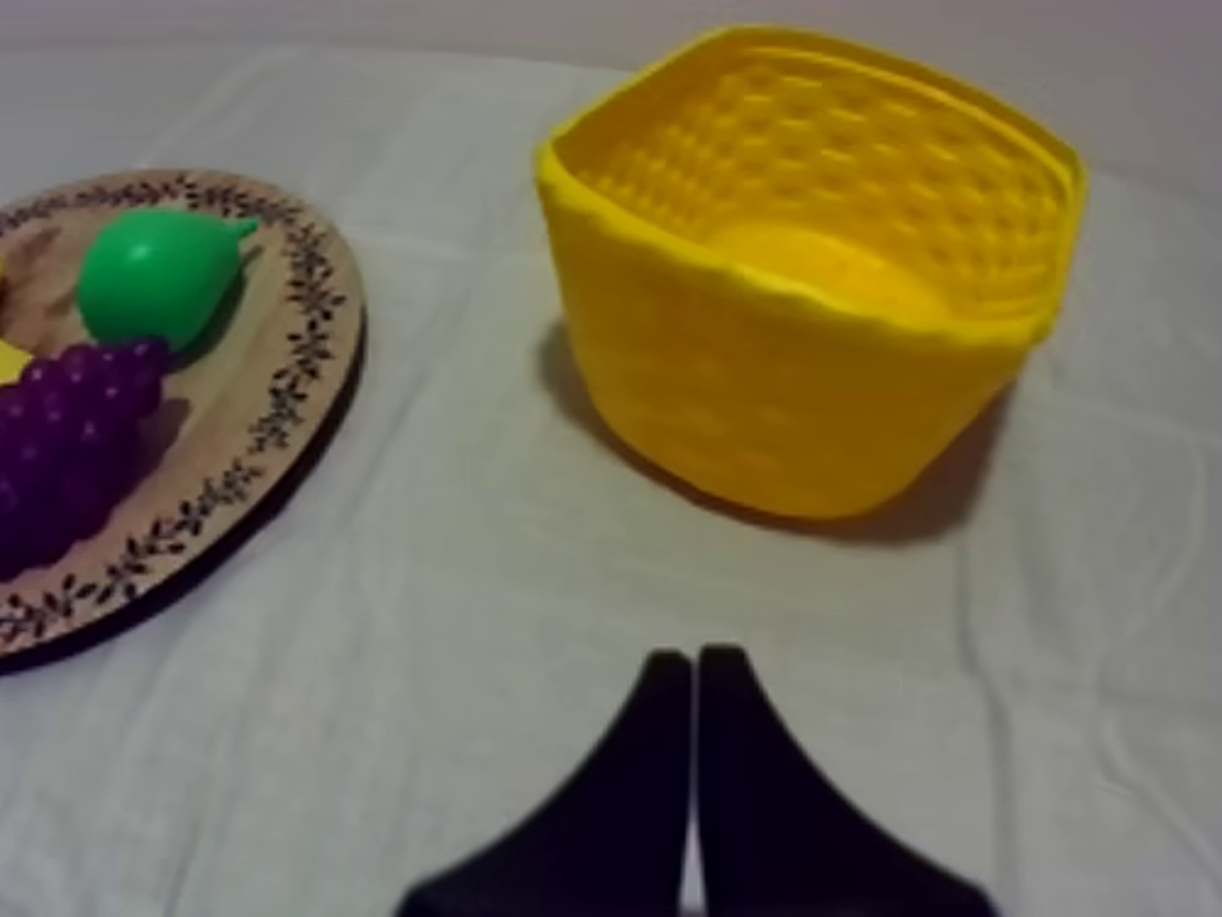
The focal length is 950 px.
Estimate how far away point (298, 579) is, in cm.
29.4
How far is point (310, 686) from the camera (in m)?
0.268
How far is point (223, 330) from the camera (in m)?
0.361
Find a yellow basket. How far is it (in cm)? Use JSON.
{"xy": [815, 208], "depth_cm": 47.0}
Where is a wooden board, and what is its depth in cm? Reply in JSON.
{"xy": [252, 396], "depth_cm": 33.1}
